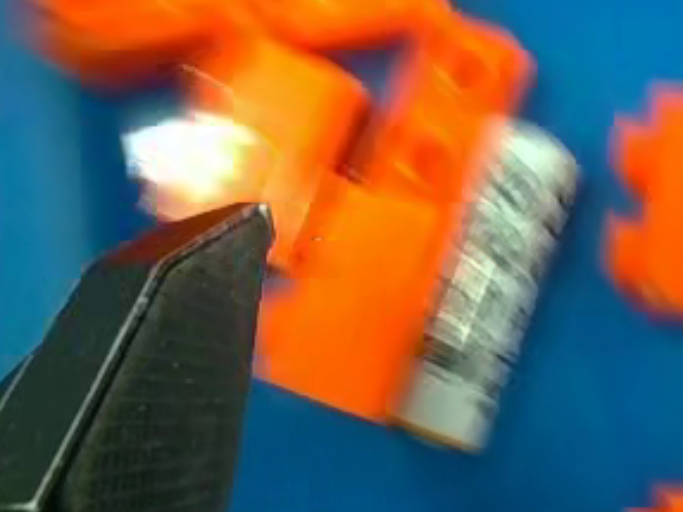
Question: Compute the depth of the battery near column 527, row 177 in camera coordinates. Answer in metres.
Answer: I'd estimate 0.135 metres.

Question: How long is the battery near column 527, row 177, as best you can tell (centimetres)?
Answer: Somewhere around 4.6 centimetres.

